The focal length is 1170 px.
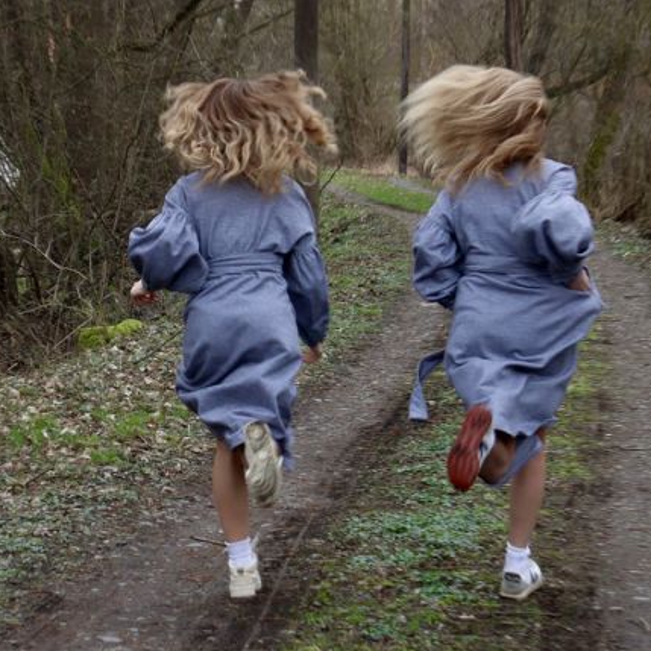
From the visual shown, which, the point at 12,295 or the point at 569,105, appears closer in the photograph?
the point at 12,295

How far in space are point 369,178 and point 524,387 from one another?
103 feet

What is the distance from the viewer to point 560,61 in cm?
2700

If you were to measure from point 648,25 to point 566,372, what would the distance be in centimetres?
1950

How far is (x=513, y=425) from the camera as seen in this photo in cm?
438

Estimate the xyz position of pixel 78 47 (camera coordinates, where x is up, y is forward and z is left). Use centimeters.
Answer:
(290, 1221, 258)

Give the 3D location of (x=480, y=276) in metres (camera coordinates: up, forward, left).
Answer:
(0.19, 4.56, -0.60)

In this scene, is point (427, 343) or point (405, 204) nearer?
point (427, 343)

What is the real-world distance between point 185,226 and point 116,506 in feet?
7.17

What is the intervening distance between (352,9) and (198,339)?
35013mm

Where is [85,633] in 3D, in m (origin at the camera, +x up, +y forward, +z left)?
(-1.17, 4.46, 0.91)

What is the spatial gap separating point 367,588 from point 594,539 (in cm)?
122

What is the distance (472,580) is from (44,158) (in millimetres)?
8046

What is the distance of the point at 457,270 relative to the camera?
464 cm

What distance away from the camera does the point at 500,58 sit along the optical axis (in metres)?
30.6

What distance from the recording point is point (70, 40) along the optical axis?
12.1 m

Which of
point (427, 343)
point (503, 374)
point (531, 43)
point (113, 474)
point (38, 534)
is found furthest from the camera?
point (531, 43)

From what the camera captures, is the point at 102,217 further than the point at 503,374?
Yes

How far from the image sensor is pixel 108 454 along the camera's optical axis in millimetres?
6959

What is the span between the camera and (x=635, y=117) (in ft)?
82.0

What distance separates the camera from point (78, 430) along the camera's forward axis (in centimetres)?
742

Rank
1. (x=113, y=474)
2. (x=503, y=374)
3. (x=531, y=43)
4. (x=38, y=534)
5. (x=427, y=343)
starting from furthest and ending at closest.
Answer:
(x=531, y=43) → (x=427, y=343) → (x=113, y=474) → (x=38, y=534) → (x=503, y=374)

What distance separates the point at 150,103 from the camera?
12991 mm
